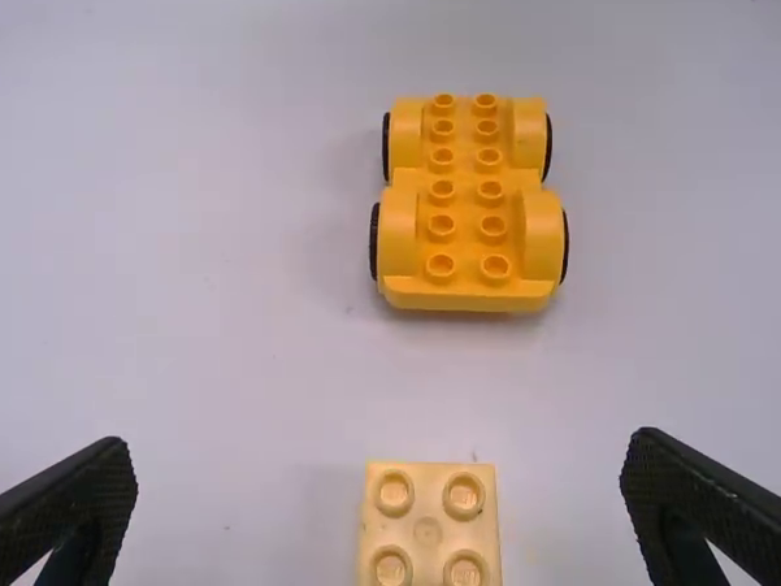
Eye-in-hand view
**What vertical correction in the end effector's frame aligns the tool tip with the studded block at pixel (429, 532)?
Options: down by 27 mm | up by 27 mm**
down by 27 mm

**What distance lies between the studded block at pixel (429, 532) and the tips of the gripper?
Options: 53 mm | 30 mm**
30 mm

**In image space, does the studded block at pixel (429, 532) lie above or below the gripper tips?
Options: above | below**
below

